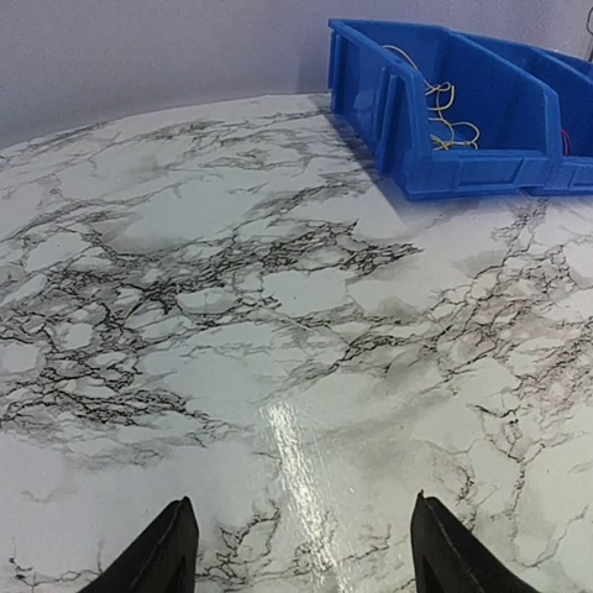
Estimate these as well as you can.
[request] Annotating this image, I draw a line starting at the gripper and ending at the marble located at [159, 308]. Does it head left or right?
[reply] left
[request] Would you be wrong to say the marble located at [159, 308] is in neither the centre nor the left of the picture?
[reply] yes
